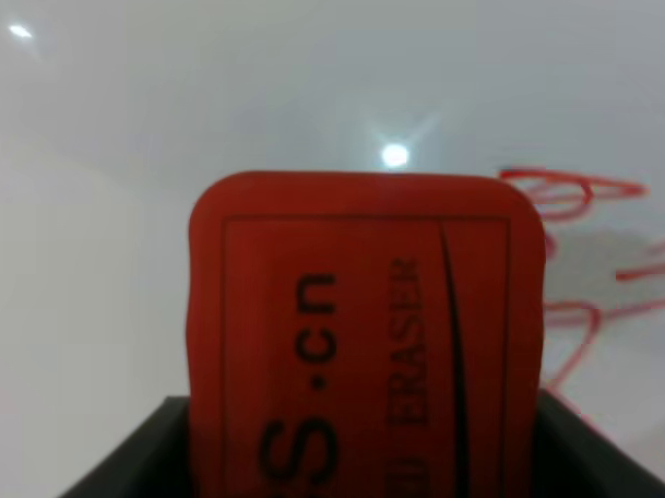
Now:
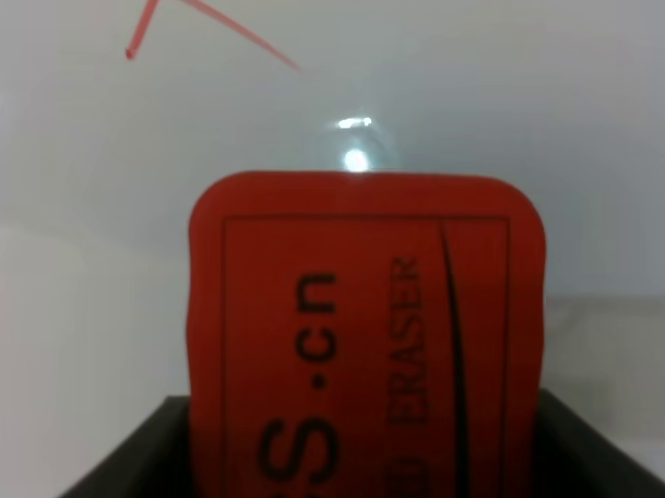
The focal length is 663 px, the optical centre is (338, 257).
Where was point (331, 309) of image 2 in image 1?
moved
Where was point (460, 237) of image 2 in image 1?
moved
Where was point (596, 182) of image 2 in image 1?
out of view
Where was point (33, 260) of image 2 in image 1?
out of view
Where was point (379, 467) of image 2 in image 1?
moved
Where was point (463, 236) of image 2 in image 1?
moved
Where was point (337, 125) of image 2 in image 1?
hidden
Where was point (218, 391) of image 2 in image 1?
moved
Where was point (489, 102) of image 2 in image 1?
out of view
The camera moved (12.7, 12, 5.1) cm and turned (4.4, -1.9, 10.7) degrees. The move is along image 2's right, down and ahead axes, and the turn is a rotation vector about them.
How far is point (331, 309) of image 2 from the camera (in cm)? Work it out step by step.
In image 1: it moved, so can't triangulate
Estimated depth: about 11.2 cm
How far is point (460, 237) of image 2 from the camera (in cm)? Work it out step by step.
In image 1: it moved, so can't triangulate
Estimated depth: about 11.2 cm
